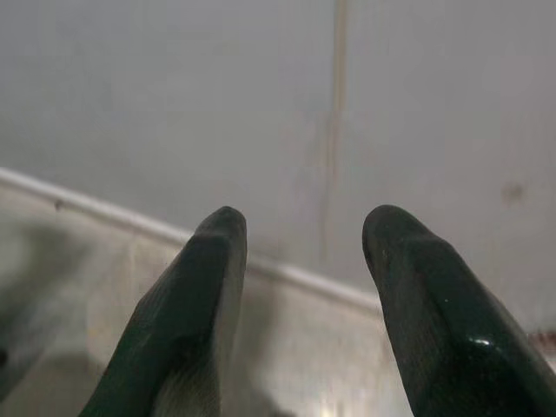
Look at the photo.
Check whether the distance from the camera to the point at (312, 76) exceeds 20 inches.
no
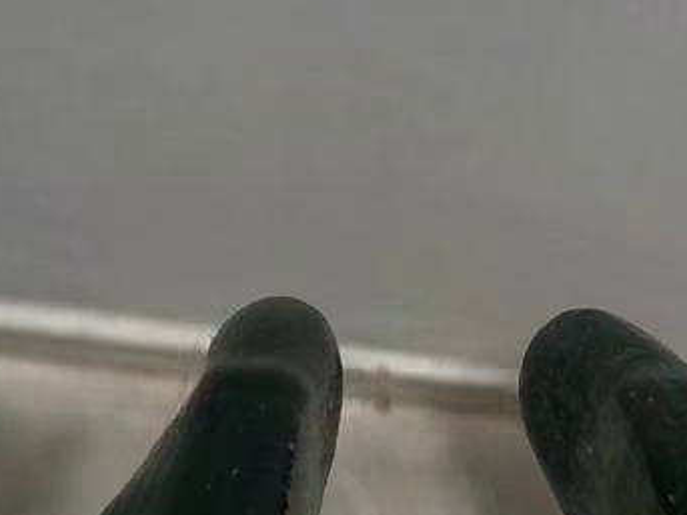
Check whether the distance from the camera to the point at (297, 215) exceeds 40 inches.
no
